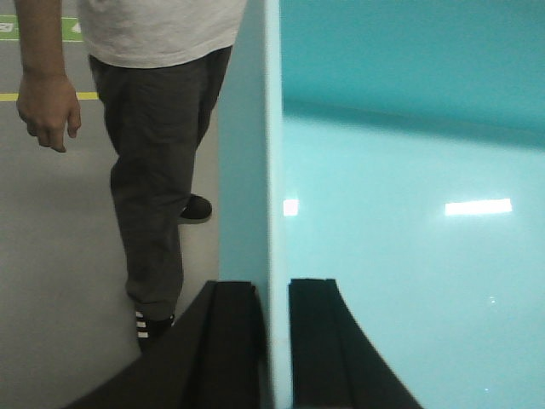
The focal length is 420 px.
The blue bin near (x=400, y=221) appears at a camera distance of 24.1 centimeters.
